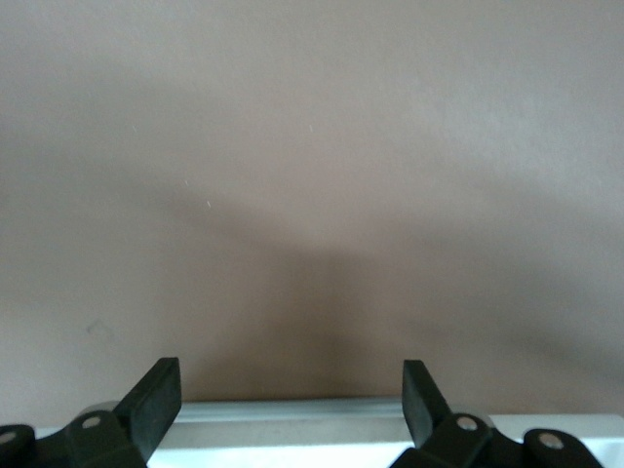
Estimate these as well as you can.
How far back from the lens is the point at column 207, row 28?
a) 78 centimetres
b) 48 centimetres
c) 18 centimetres
d) 29 centimetres
Answer: d
How much distance lies between the point at column 134, row 376 and the point at column 317, row 372, point to point?
a) 19 centimetres
b) 98 centimetres
c) 57 centimetres
d) 33 centimetres
Answer: a
The point at column 392, row 298 is how far from the point at column 183, row 114?
a) 13 centimetres
b) 25 centimetres
Answer: b
